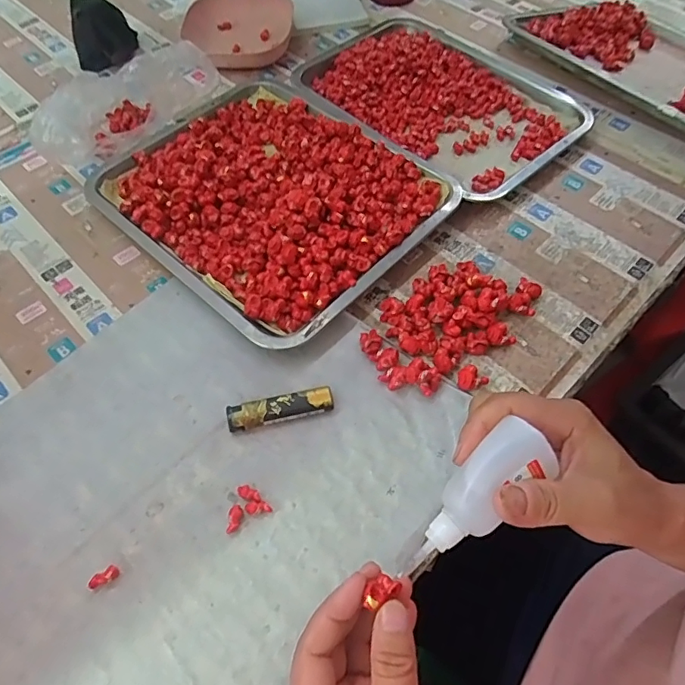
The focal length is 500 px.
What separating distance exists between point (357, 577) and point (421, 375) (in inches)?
6.39

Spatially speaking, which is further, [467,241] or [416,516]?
[467,241]

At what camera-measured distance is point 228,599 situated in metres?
0.319

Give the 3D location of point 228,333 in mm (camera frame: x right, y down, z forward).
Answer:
(-98, -8, 428)

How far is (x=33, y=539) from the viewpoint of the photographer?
340mm

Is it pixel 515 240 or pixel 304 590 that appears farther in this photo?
pixel 515 240

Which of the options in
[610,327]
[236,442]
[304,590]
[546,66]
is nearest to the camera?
[304,590]

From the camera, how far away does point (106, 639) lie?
0.307 metres

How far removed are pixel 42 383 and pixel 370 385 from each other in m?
0.263

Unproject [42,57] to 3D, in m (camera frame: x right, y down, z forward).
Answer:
(-0.393, -0.374, 0.651)

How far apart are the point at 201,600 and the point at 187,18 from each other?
2.310 ft

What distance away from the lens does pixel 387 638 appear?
0.249 metres

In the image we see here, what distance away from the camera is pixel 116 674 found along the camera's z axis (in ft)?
0.974

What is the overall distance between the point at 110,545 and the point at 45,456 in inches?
3.48

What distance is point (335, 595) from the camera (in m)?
0.261

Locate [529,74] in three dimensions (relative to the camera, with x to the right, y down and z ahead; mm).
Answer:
(226, -324, 602)

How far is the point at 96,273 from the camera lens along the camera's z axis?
0.464m

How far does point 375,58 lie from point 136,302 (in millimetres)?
403

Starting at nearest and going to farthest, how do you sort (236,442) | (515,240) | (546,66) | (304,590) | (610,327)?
(304,590)
(236,442)
(610,327)
(515,240)
(546,66)

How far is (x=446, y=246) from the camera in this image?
480mm

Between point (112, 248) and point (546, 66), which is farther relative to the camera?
point (546, 66)

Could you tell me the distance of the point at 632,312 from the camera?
0.444 metres

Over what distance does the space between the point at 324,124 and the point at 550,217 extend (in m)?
0.255
